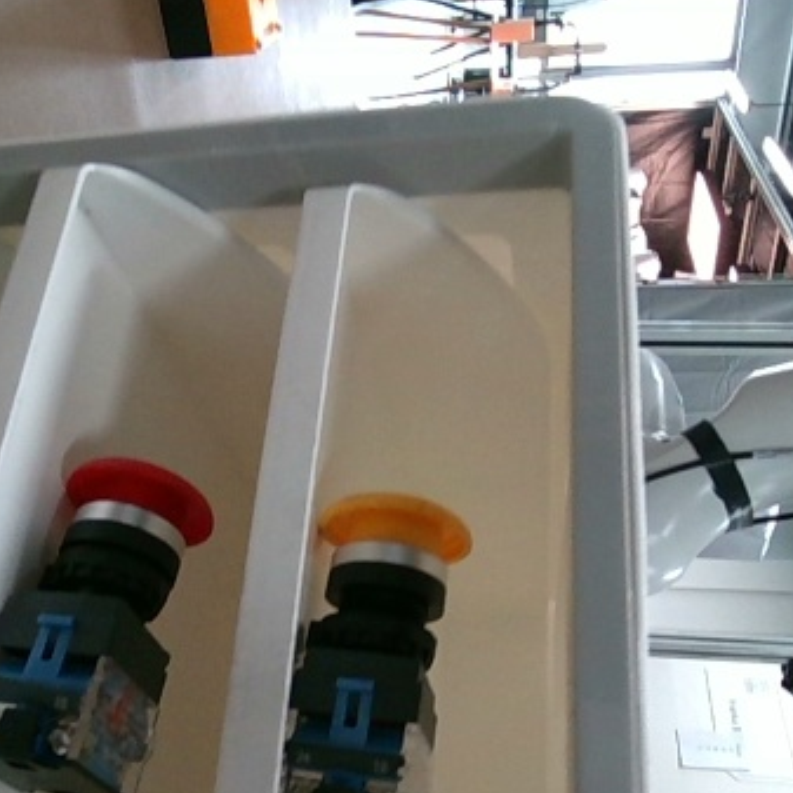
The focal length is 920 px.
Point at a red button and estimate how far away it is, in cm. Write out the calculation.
Location: (116, 627)
Edge pixels: (38, 792), (129, 461)
Apparent size = sqrt((129 - 38)^2 + (792 - 461)^2) = 343 px
Real size ≈ 7.7 cm
Distance = focal length * real size / apparent size = 920 * 7.7 / 343 = 20.7 cm
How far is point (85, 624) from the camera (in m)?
0.20
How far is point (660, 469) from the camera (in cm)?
68.9
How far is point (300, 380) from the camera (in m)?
0.20
